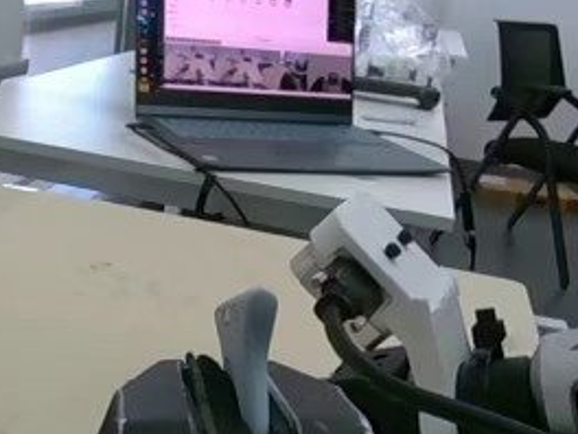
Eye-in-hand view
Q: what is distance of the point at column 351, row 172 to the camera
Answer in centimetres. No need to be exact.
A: 109
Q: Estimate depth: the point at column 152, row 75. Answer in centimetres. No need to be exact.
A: 122
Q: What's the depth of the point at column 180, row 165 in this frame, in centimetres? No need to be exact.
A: 101
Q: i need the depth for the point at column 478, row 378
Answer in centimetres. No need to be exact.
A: 29
